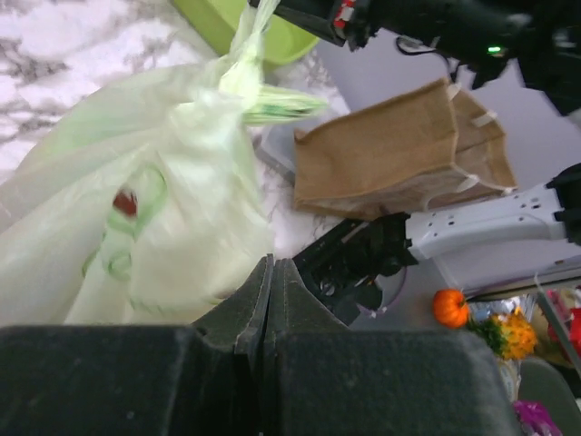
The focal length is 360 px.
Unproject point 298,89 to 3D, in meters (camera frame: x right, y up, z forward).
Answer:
(0.011, 0.283, 0.757)

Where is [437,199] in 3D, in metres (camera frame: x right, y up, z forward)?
(0.226, 0.036, 0.556)

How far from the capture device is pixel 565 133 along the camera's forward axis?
639 millimetres

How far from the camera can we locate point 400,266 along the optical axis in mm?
558

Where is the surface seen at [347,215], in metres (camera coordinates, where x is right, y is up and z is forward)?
(0.104, 0.013, 0.679)

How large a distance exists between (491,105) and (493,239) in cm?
35.1

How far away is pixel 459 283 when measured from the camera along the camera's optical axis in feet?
2.849

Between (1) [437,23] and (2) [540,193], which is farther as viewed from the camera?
(2) [540,193]

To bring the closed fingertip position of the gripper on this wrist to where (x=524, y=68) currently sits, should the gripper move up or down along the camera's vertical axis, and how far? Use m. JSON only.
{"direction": "up", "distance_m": 0.134}

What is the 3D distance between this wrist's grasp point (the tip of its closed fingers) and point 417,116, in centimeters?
40.2

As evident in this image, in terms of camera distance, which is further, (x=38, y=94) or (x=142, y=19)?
(x=142, y=19)

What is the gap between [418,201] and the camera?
55.9 centimetres

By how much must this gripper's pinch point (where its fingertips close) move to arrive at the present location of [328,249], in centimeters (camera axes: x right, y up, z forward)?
(7.0, -3.0, 49.8)

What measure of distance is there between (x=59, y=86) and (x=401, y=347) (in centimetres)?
55.0

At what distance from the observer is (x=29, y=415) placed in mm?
29

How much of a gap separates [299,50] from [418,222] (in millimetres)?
474

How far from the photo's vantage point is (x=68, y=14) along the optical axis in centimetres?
49.0

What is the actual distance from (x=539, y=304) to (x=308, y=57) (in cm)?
111.5

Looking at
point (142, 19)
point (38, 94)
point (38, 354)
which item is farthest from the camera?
point (142, 19)

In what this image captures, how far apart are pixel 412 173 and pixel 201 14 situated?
43.3 centimetres

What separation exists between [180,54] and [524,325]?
0.877 m

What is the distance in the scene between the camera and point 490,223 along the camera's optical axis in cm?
46.7

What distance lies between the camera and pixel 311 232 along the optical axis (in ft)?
2.091

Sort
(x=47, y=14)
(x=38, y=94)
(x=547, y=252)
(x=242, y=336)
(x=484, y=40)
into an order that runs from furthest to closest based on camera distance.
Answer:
(x=547, y=252)
(x=47, y=14)
(x=38, y=94)
(x=484, y=40)
(x=242, y=336)

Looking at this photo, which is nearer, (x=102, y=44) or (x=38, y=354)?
(x=38, y=354)

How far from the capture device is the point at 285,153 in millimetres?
610

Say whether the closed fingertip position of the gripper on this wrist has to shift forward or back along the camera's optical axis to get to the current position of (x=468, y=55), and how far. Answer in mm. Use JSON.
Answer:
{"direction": "forward", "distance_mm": 119}
